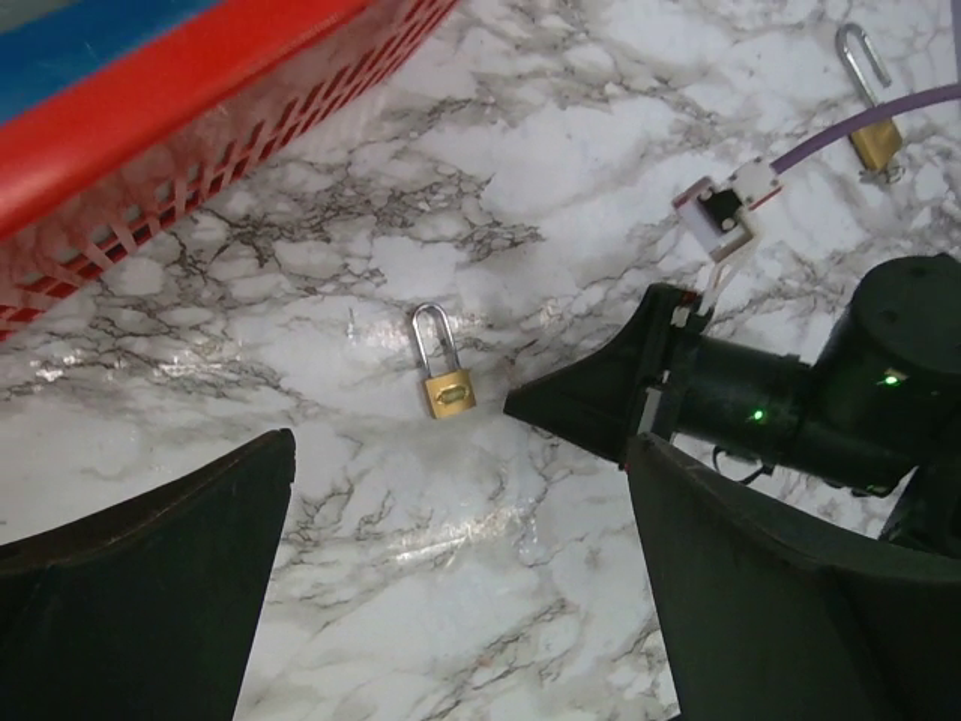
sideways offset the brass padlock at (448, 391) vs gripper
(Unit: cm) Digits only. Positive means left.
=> +1.7
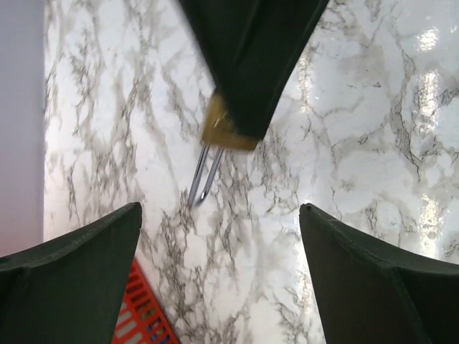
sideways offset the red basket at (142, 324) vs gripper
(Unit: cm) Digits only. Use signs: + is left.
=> +12.3
